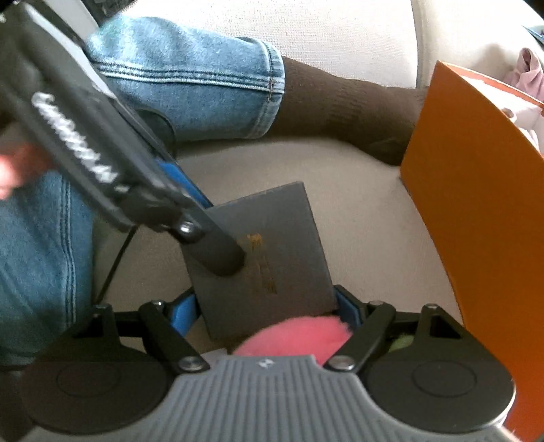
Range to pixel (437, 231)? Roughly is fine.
About 7 in from the camera.
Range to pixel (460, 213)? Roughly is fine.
About 6 in from the camera.
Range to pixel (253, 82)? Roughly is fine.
About 7 in from the camera.
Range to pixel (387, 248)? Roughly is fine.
About 7 in from the camera.
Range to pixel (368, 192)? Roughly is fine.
About 8 in from the camera.
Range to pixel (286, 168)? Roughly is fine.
About 9 in from the camera.
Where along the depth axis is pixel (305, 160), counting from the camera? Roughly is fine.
Roughly 9 in.
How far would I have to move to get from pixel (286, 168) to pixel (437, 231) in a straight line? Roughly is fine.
approx 6 in
